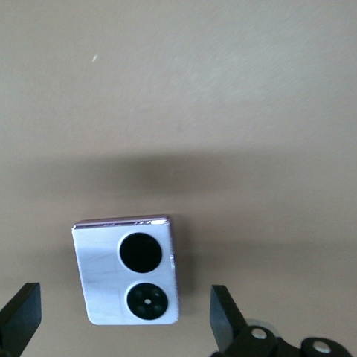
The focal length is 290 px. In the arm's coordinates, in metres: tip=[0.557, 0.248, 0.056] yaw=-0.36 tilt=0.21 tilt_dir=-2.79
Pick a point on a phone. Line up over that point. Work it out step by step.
Phone: pixel (100, 271)
Going straight down, the gripper lands at: (140, 253)
Gap right in the picture ≈ -0.031 m
Gap up in the picture ≈ -0.017 m
Picture right, in the arm's axes = (cos(yaw), sin(yaw)) = (cos(-0.36), sin(-0.36)) = (0.936, -0.352)
Picture up, in the arm's axes = (-sin(yaw), cos(yaw)) = (0.352, 0.936)
Move = gap right * picture right + gap up * picture up = -0.031 * (0.936, -0.352) + (-0.017) * (0.352, 0.936) = (-0.035, -0.005) m
New position = tip + move = (0.557, 0.248) + (-0.035, -0.005) = (0.522, 0.243) m
Length of the move = sqrt((-0.035)^2 + (-0.005)^2) = 0.035 m
Already lined up (within 0.02 m)? 0.035 >= 0.02, so no
